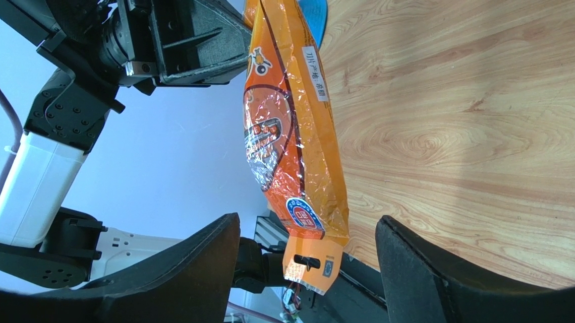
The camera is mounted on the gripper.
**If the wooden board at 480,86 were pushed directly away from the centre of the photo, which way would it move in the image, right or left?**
right

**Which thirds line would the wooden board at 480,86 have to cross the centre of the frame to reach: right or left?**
left

